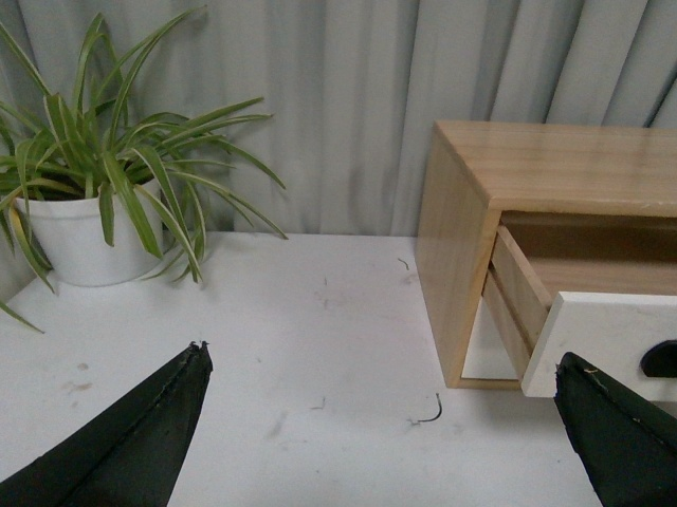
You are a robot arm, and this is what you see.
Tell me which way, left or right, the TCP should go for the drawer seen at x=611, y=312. right
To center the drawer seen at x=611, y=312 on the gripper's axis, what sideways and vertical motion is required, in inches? right: 5.6 inches, then down: 2.8 inches
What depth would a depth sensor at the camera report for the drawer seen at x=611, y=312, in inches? ~9.1 inches
